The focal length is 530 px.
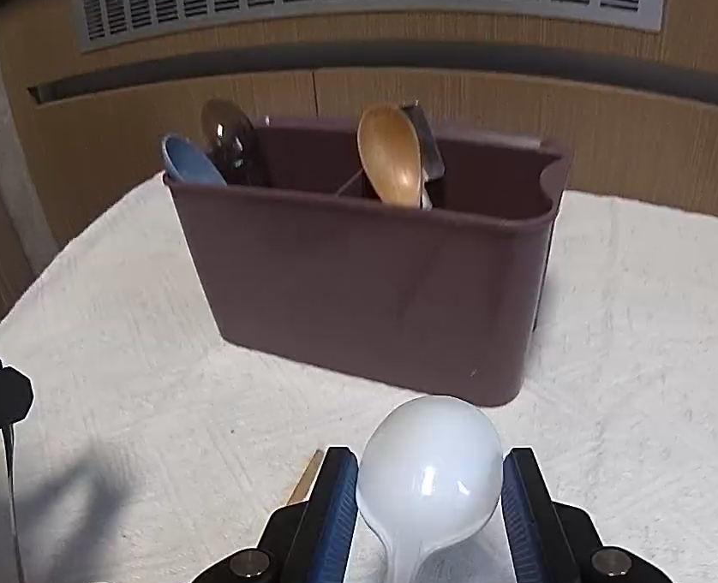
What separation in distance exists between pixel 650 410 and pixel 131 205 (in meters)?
0.460

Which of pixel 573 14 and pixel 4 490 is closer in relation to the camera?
pixel 4 490

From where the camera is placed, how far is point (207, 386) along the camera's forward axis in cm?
28.1

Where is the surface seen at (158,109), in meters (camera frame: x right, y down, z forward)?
(-0.225, -0.202, 0.532)

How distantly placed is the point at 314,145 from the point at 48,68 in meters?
0.509

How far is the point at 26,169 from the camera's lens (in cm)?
67.3

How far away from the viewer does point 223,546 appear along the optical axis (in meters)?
0.203

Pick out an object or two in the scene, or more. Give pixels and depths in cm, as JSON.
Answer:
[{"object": "blue spoon", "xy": [189, 161], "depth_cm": 25.8}, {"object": "translucent white plastic spoon", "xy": [429, 473], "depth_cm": 11.5}, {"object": "maroon plastic utensil holder", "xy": [365, 276], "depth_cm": 22.7}, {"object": "wooden spoon", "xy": [391, 157], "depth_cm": 25.1}]

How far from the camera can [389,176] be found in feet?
0.822

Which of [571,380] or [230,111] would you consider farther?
[230,111]

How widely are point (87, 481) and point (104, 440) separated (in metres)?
0.027

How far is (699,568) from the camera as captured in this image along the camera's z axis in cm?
16.0

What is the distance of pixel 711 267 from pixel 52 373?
0.459 m

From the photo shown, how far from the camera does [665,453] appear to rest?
0.684 feet

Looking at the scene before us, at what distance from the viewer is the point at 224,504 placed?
22.0 centimetres

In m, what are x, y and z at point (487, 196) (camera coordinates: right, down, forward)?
(0.064, -0.049, 0.259)

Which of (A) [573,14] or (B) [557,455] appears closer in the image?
(B) [557,455]

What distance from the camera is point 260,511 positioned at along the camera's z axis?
216 mm
